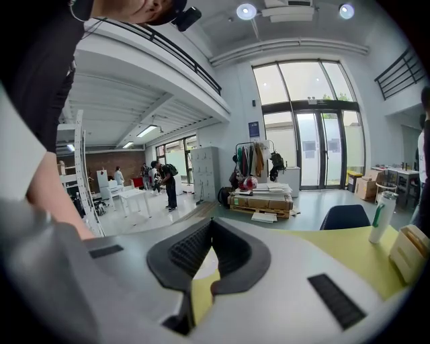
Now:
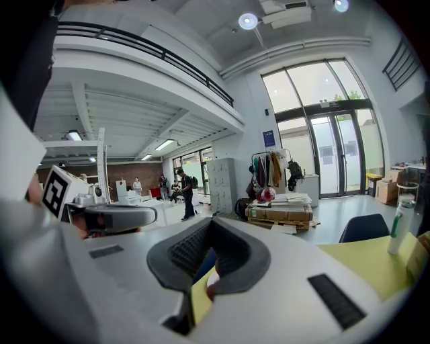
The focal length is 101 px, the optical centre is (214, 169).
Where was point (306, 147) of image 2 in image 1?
[290, 140]
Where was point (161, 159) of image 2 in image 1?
[144, 147]
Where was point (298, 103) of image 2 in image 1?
[286, 98]
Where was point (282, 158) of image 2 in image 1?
[265, 149]
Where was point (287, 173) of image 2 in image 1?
[270, 164]
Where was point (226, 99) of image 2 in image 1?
[214, 87]
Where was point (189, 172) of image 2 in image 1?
[173, 160]
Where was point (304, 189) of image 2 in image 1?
[285, 179]
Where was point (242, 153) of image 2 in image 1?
[226, 142]
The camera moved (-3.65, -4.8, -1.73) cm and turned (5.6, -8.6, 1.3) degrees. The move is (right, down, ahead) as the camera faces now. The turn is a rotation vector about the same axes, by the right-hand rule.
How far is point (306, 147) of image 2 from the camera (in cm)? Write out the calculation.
Match in image 1: (290, 140)
Lens distortion: too large to triangulate
Depth ≈ 230.6 cm
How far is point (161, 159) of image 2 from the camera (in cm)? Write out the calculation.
Match in image 1: (144, 147)
Lens distortion: too large to triangulate
Depth ≈ 566.4 cm
